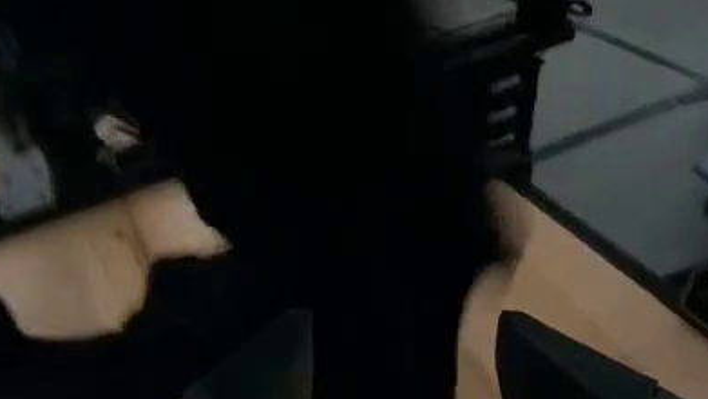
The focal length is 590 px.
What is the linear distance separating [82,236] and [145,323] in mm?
169

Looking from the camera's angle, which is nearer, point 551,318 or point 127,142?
point 551,318

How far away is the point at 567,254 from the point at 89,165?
0.462 m

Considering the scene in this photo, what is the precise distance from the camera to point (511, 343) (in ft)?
0.315

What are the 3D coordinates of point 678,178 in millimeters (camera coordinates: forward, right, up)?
(1820, 1014, 64)

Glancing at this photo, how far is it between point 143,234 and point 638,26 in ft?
9.037

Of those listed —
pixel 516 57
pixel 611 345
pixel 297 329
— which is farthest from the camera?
pixel 516 57

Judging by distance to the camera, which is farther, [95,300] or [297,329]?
[95,300]

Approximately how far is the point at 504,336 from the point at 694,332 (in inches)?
15.48

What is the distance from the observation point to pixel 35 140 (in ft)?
1.830

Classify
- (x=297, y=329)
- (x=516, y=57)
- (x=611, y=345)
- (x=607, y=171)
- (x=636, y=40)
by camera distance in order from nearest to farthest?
(x=297, y=329) → (x=611, y=345) → (x=516, y=57) → (x=607, y=171) → (x=636, y=40)

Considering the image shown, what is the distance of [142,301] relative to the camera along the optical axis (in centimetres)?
48.4

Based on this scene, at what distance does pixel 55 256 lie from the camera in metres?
0.547

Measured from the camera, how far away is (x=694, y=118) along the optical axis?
2084mm

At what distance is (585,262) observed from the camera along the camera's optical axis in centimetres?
48.5

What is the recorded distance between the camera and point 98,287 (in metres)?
0.510

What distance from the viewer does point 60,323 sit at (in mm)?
478

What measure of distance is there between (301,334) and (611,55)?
2.770 meters

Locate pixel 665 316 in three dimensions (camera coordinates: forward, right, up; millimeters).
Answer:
(431, 235, -88)

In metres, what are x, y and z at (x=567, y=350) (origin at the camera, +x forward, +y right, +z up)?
(0.085, 0.032, -0.022)

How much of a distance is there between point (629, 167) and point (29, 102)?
5.911ft

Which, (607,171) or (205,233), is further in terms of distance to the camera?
(607,171)

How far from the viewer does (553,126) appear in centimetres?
212.4
